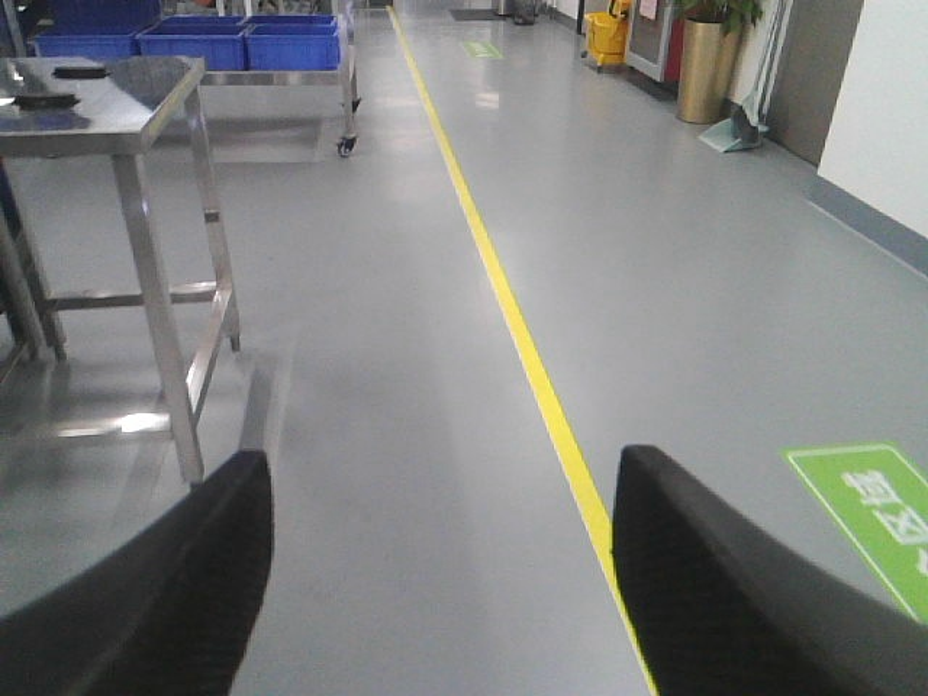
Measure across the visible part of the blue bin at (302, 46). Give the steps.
True span ≈ 40.6 cm
Endpoints: (248, 45), (338, 47)
Span in the image = √((338 - 248)² + (47 - 45)²) = 90 px
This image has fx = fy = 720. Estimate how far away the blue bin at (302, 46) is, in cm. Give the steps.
Depth = focal length × true span / span in the image = 720 × 40.6 / 90 = 324.8 cm
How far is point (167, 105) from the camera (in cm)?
127.1
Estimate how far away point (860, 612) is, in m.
0.074
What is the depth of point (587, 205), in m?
2.979
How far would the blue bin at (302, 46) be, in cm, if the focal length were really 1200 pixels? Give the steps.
Depth = focal length × true span / span in the image = 1200 × 40.6 / 90 = 541.3 cm
